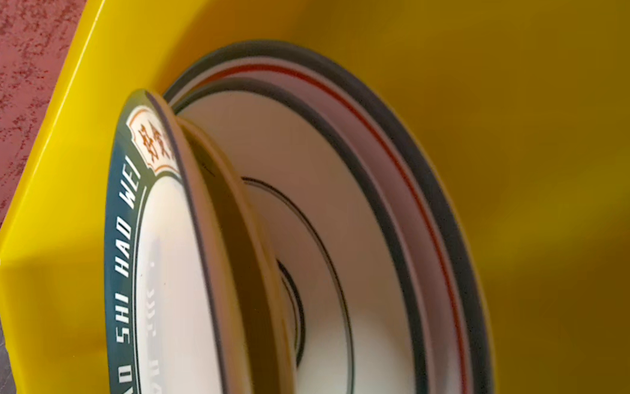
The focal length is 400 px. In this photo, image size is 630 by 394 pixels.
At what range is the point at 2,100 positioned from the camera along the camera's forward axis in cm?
24.0

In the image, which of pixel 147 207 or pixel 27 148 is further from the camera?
pixel 27 148

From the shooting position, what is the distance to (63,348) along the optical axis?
0.20m

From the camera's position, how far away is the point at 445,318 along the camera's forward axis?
0.10 meters

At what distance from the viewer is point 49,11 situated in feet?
0.68

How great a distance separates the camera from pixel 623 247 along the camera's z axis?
0.14 metres

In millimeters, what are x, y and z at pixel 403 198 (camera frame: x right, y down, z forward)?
(21, 1, 106)

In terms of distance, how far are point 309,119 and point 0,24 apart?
0.646 ft

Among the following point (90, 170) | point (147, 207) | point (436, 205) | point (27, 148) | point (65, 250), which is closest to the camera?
point (436, 205)

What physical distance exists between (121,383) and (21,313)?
0.07 metres

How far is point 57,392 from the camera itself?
0.19 m

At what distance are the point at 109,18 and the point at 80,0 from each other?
0.295 ft

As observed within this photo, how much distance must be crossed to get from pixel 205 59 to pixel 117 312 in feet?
0.41

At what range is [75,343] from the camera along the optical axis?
20.8cm

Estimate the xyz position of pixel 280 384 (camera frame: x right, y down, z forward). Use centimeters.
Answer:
(-0.8, 4.0, 9.1)

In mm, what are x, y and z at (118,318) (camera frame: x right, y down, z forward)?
(-101, 58, 191)

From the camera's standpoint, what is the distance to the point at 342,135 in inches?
4.64

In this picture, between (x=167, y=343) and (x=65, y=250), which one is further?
(x=65, y=250)

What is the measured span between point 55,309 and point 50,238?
1.52 inches

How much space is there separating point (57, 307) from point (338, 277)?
180 mm

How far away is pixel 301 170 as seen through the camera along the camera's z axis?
0.14 metres

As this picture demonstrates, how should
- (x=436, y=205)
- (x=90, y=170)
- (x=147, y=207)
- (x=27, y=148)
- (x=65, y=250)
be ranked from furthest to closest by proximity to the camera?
1. (x=27, y=148)
2. (x=65, y=250)
3. (x=90, y=170)
4. (x=147, y=207)
5. (x=436, y=205)

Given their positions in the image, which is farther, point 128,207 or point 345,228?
point 128,207
